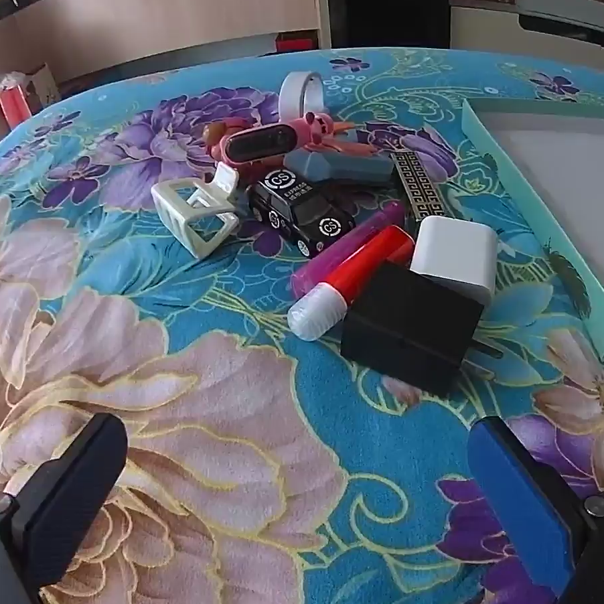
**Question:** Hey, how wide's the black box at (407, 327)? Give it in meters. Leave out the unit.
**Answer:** 0.050

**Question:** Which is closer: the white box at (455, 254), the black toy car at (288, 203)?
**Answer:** white box

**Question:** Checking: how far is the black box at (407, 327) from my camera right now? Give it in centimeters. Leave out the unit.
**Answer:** 15.8

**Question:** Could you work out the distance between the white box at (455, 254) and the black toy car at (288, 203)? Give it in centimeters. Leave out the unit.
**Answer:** 9.4

